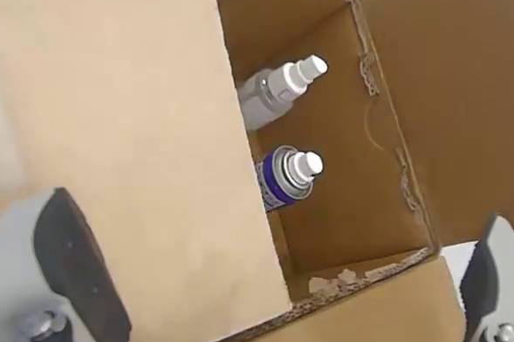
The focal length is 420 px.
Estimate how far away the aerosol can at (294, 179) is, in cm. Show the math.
Physical size ≈ 4.4 cm
Opposite edges: (282, 145), (301, 200)
Apparent size = √((301 - 282)² + (200 - 145)²) = 58 px
Depth = focal length × physical size / apparent size = 420 × 4.4 / 58 = 31.9 cm
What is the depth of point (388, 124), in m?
0.366
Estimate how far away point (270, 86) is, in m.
0.323
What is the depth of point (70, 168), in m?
0.142
